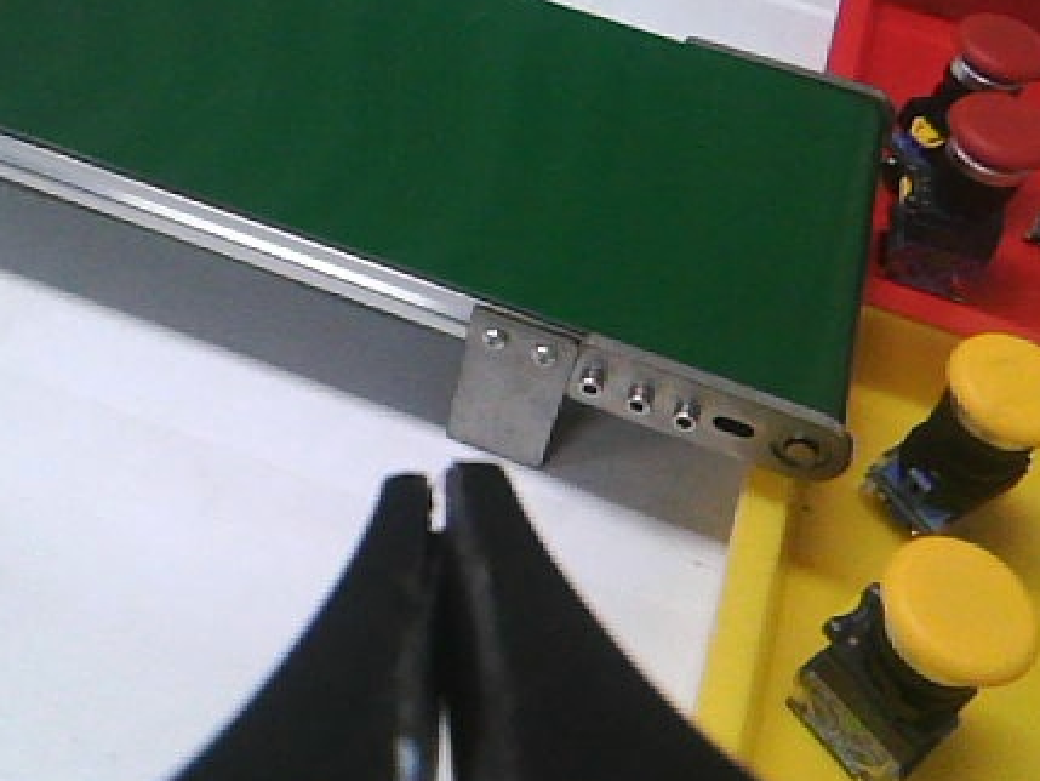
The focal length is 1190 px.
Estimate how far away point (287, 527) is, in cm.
37.2
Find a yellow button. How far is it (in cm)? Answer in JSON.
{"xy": [961, 617], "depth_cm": 28.9}
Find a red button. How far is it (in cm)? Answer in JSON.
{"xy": [1009, 52], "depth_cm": 44.7}
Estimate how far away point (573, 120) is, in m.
0.408
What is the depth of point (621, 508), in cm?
39.0
